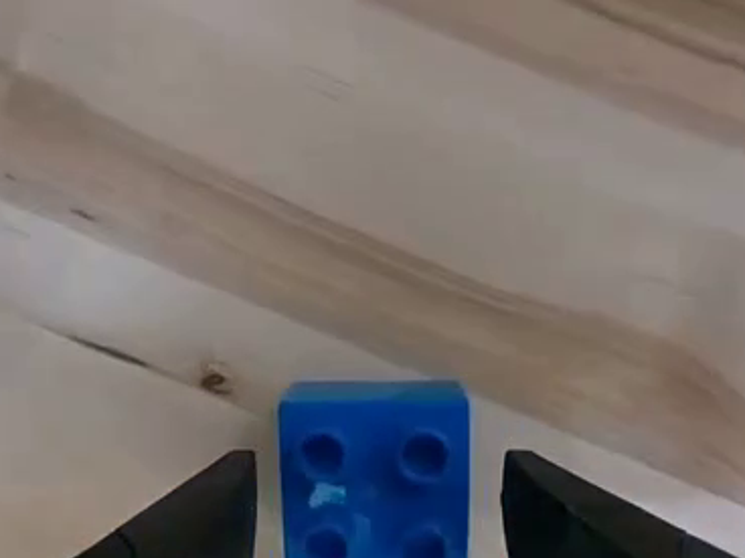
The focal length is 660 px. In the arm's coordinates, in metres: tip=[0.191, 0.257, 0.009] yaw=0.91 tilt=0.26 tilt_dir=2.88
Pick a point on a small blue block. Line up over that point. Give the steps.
Small blue block: at (373, 435)
Going straight down, the gripper lands at: (386, 484)
Gap right in the image ≈ -0.002 m
Gap up in the image ≈ 0.010 m
Image right, in the arm's axes = (cos(yaw), sin(yaw)) = (cos(0.91), sin(0.91)) = (0.614, 0.790)
Image up, in the arm's axes = (-sin(yaw), cos(yaw)) = (-0.790, 0.614)
Move = gap right × image right + gap up × image up = -0.002 × (0.614, 0.790) + 0.010 × (-0.790, 0.614) = (-0.009, 0.005) m
Goal = tip + move = (0.191, 0.257) + (-0.009, 0.005) = (0.182, 0.262) m
Distance to move = √((-0.009)² + 0.005²) = 0.010 m
Already lined up (within 0.02 m)? 0.010 < 0.02, so yes
